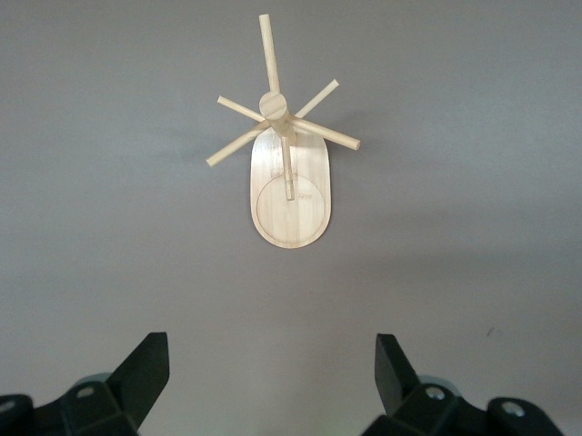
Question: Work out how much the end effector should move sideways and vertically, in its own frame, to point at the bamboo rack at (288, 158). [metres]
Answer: Right 0.003 m, up 0.118 m.

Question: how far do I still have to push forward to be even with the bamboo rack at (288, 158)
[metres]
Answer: Around 0.299 m.

